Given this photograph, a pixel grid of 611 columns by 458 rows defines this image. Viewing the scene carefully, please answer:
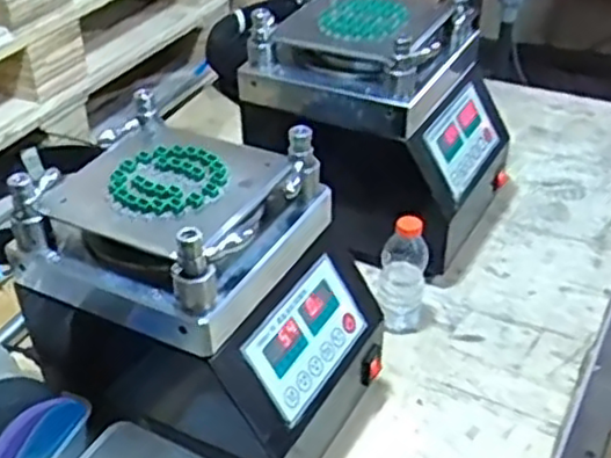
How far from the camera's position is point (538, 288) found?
0.984 m

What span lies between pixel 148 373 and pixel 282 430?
163 millimetres

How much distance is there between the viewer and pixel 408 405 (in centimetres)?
83.5

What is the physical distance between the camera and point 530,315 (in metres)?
0.948

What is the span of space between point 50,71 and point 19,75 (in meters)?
0.047

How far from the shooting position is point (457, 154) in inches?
38.10

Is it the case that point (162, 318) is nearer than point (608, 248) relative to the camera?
Yes

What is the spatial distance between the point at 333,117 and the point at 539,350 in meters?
0.348

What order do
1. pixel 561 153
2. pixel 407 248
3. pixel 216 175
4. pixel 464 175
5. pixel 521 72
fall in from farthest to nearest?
pixel 521 72 → pixel 561 153 → pixel 464 175 → pixel 407 248 → pixel 216 175

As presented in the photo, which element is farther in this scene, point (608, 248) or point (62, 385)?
point (608, 248)

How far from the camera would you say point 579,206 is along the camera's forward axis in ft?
3.651

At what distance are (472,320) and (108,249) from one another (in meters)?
0.453

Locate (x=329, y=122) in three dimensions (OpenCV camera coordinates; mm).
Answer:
(26, -120, 937)

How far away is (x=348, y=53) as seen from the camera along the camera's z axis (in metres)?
0.916

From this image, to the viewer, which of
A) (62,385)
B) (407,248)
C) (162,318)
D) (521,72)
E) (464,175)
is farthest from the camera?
(521,72)

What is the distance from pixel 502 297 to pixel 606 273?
0.144 m

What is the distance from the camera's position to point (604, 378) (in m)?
1.824

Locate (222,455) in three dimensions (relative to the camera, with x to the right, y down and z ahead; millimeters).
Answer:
(-75, 203, 703)

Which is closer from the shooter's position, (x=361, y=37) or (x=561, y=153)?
(x=361, y=37)

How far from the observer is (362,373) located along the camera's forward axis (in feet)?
2.657

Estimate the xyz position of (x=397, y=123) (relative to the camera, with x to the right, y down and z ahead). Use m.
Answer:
(0.098, -0.113, 0.897)

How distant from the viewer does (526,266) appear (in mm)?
1020

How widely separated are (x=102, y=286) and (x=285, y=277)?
0.162 meters
